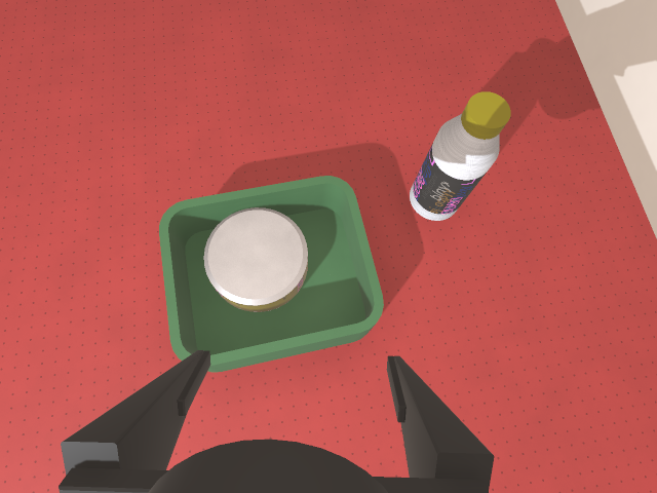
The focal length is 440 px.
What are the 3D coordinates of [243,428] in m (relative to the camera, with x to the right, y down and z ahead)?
(-0.067, 0.144, 0.347)

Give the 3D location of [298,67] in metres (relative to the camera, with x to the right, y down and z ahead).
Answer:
(-0.033, -0.192, 0.470)

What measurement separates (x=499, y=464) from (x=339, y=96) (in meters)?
0.37

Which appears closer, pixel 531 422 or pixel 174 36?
pixel 531 422

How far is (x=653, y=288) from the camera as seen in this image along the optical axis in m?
0.40

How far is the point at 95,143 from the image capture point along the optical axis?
0.43 metres

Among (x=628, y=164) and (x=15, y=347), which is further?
(x=628, y=164)

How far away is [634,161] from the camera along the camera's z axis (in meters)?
0.61

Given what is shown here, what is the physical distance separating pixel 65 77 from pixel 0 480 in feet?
1.22

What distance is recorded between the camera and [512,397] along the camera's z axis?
1.197 ft

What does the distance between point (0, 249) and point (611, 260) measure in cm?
55.6

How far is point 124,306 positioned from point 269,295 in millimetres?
132

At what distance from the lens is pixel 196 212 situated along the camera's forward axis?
1.185 ft

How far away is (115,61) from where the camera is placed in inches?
18.16

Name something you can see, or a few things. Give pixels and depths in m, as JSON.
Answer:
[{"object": "can", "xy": [257, 259], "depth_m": 0.355}, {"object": "bottle", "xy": [460, 156], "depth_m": 0.322}, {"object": "bin", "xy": [314, 307], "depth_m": 0.380}]

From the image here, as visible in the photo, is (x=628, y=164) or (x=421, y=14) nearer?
(x=421, y=14)

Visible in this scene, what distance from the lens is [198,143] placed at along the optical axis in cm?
43.3

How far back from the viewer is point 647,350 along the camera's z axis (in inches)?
15.12
